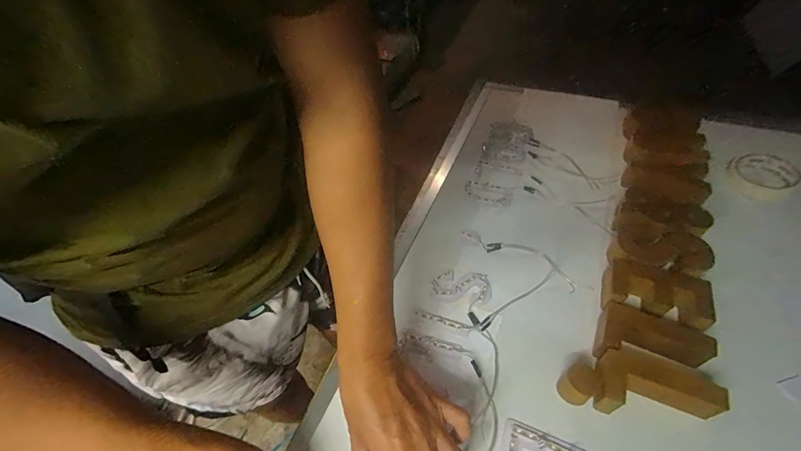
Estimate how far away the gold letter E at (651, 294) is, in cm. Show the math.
Edge pixels: (602, 279), (715, 308)
True span ≈ 14.9 cm
Apparent span = √((715 - 602)² + (308 - 279)²) = 117 px
Focal length ≈ 360 px
Depth = focal length × true span / apparent span = 360 × 14.9 / 117 = 45.8 cm
